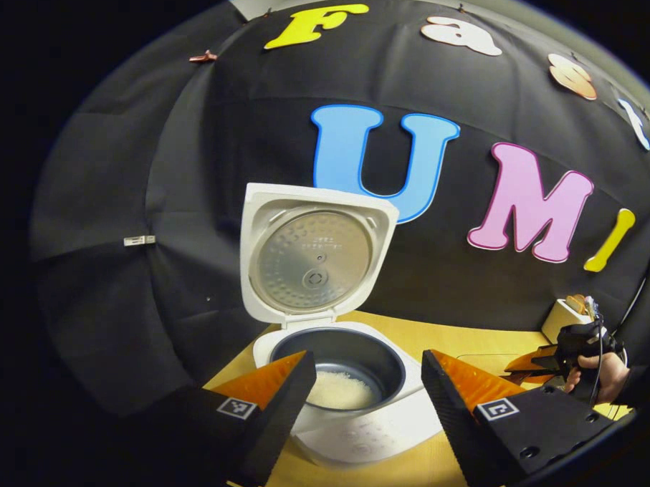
1. I need to know which of the spot at (481,191) and the spot at (213,274) is farther from the camera.
spot at (213,274)
2. Measure how far the dark pot located at (342,358) and the toaster located at (560,319) are from each other. [inches] Number only.
30
3. i need the depth for the spot at (364,158)
[inches] Number only.
19
4. Roughly how far is the spot at (216,138) from the spot at (444,200) in the actual scene? [inches] Number only.
26
5. 9.6 in: is the dark pot located at (342,358) farther than that from the camera? Write 1 for yes and 0 for no.
1
6. What's the camera depth reading for the toaster located at (560,319)? [inches] Number only.
17
